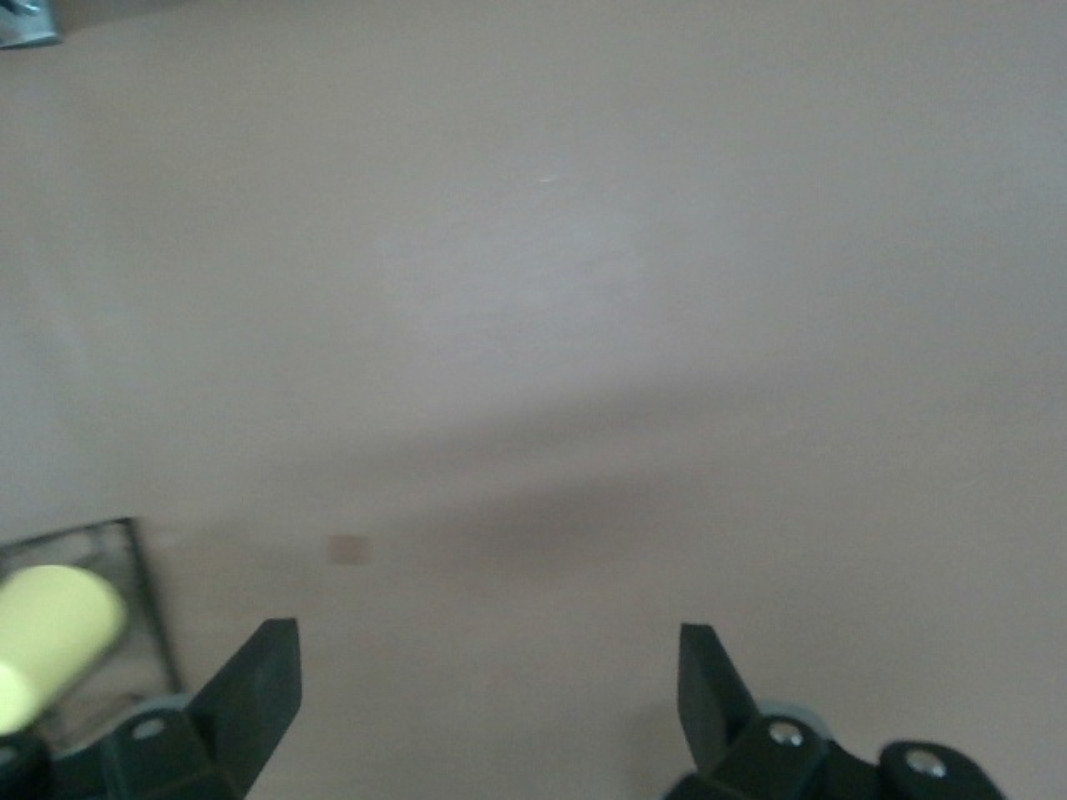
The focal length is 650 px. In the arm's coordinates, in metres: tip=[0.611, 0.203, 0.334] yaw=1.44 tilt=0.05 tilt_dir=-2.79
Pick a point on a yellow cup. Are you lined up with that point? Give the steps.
Yellow cup: at (60, 612)
Spot straight below the gripper: (529, 446)
Gap right in the picture ≈ -0.325 m
Gap up in the picture ≈ -0.104 m
Picture right, in the arm's axes = (cos(yaw), sin(yaw)) = (cos(1.44), sin(1.44)) = (0.130, 0.991)
Picture up, in the arm's axes = (-sin(yaw), cos(yaw)) = (-0.991, 0.130)
Move = gap right · picture right + gap up · picture up = -0.325 · (0.130, 0.991) + (-0.104) · (-0.991, 0.130) = (0.061, -0.336) m
Goal = tip + move = (0.611, 0.203) + (0.061, -0.336) = (0.672, -0.133) m
Distance to move = √(0.061² + (-0.336)²) = 0.341 m
Lined up (within 0.02 m)? 0.341 ≥ 0.02, so no
